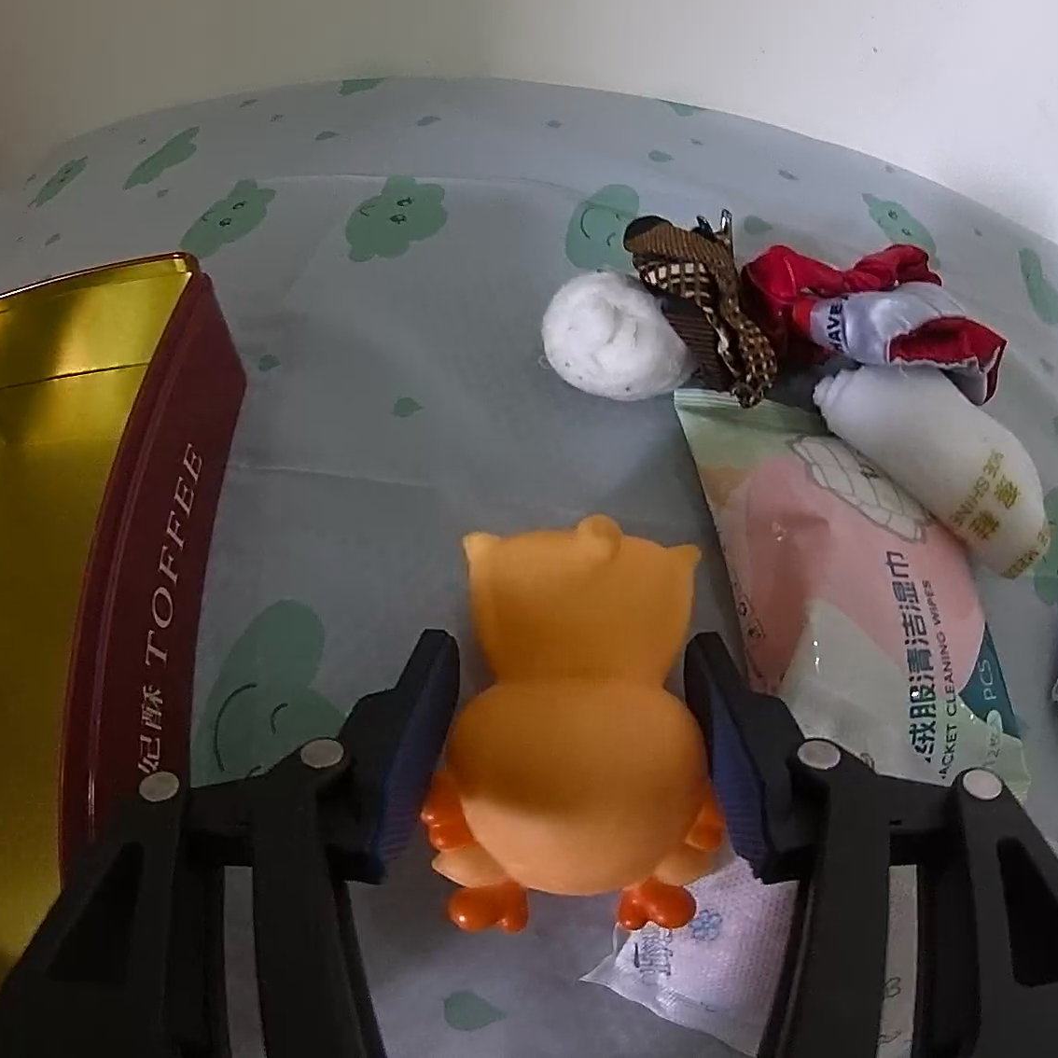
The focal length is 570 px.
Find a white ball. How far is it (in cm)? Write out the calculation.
Position in the image: (608, 341)
Endpoints: (569, 279), (645, 398)
Apparent span = √((645 − 569)² + (398 − 279)²) = 141 px
True span ≈ 4.2 cm
Distance from the camera = focal length × true span / apparent span = 570 × 4.2 / 141 = 17.0 cm
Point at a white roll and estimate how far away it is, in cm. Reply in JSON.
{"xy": [944, 462], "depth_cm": 13.1}
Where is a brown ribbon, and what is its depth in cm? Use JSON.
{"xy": [711, 294], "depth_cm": 14.2}
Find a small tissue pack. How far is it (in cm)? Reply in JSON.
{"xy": [702, 956], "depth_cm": 8.9}
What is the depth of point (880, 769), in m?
0.10
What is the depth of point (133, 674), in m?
0.09
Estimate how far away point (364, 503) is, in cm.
15.2
